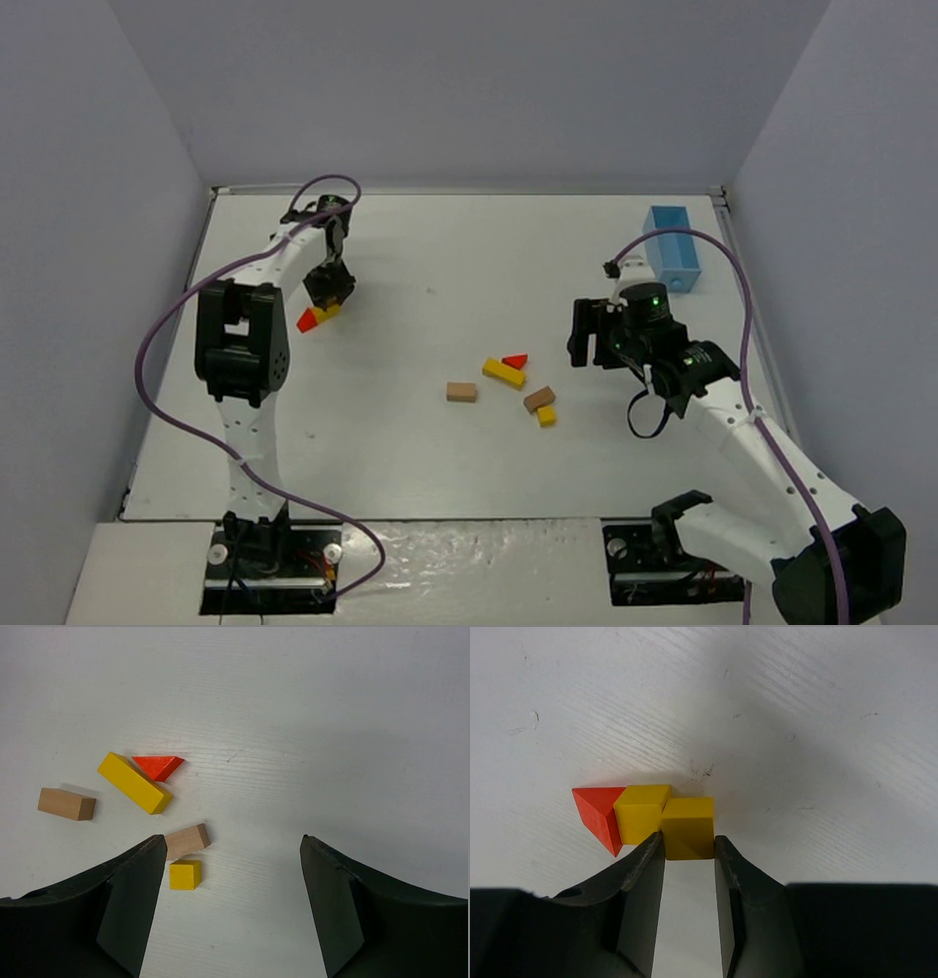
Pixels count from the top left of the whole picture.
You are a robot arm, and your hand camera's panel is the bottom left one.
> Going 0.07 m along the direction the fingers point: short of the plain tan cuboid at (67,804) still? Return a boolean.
true
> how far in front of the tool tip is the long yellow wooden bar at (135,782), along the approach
4.7 in
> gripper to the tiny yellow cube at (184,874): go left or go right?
left
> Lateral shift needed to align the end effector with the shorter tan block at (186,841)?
left 1.7 in
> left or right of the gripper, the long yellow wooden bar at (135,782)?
left
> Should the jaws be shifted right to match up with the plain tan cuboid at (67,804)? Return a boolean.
false
